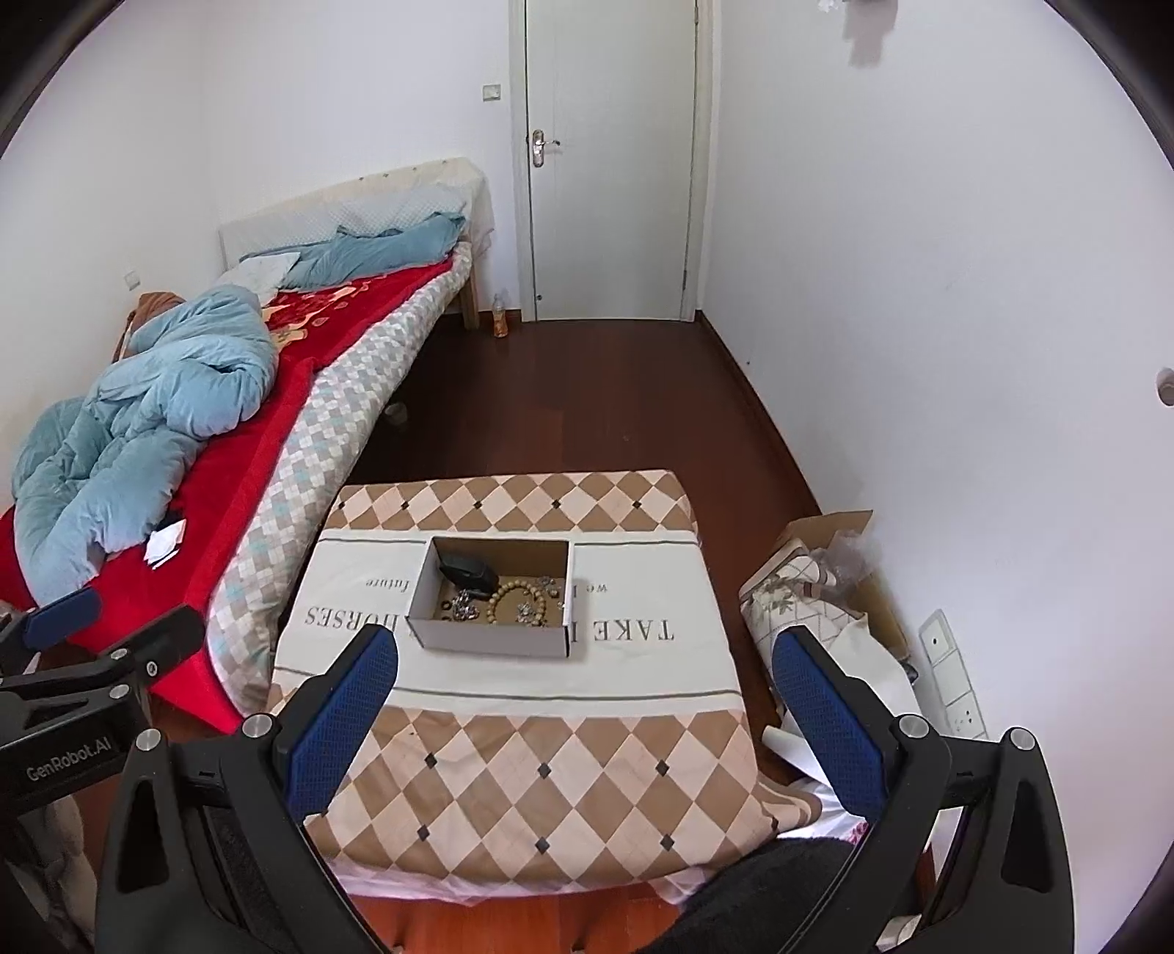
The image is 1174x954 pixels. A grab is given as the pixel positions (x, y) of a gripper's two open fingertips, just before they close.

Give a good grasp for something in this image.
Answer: [[486, 658], [493, 620]]

